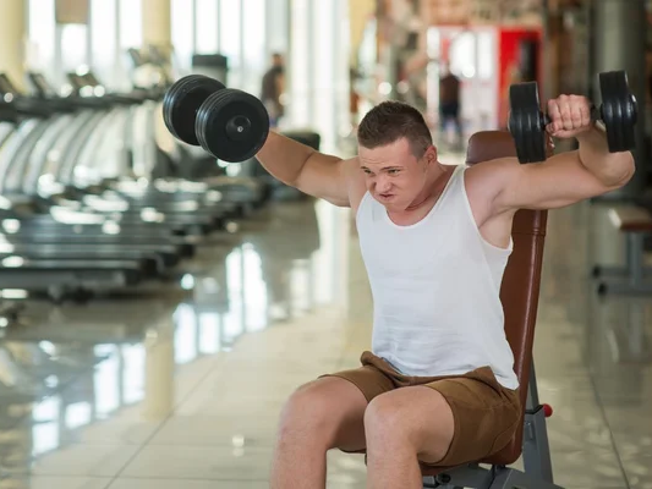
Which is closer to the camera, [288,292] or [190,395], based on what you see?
[190,395]

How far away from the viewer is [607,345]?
5571 millimetres

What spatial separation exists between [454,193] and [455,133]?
63.2 feet

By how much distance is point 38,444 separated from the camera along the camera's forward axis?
396cm

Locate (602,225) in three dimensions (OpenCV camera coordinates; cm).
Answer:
(230, -16, 1040)

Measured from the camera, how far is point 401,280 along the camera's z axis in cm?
258

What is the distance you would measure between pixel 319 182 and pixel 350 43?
25046mm

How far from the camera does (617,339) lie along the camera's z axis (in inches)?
225

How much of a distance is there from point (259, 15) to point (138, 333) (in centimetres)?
1426

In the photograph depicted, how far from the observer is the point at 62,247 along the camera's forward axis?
7466mm

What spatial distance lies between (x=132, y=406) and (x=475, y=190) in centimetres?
222

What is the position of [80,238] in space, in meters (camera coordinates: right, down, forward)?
(-1.53, -0.03, 7.73)

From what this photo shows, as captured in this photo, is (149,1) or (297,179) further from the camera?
(149,1)

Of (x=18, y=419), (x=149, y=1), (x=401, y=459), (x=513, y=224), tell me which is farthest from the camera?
(x=149, y=1)

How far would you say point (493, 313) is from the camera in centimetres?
260

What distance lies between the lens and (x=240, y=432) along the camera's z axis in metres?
4.13

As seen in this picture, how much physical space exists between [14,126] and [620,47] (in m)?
6.90

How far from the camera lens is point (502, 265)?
263 centimetres

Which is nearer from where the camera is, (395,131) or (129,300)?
(395,131)

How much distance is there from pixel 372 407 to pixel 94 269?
4.53 m

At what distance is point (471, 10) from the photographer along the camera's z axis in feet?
102

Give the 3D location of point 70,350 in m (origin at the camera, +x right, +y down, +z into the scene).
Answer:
(-1.12, 0.47, 5.46)

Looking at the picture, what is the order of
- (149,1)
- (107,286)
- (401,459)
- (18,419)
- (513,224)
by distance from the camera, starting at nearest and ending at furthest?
(401,459), (513,224), (18,419), (107,286), (149,1)
